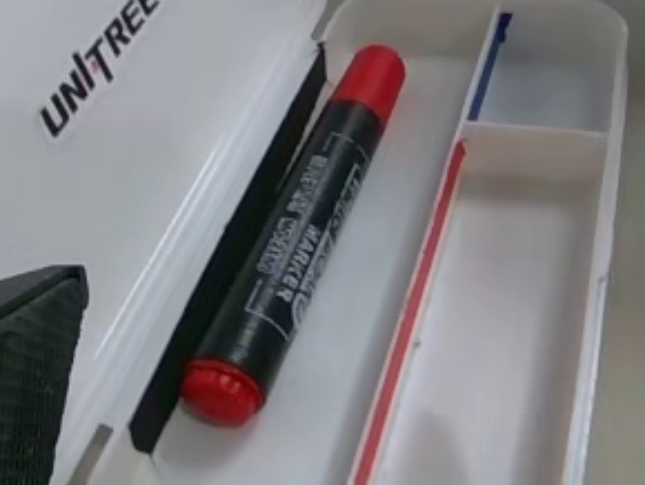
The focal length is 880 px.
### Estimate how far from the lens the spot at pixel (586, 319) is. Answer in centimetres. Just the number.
18.0

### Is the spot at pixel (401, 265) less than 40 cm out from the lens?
Yes.

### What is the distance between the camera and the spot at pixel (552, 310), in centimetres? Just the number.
19.6

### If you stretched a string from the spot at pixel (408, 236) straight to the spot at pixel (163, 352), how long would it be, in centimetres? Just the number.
7.3

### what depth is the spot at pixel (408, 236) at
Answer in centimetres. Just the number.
21.4

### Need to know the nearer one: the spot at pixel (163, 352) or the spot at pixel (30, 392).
spot at pixel (30, 392)

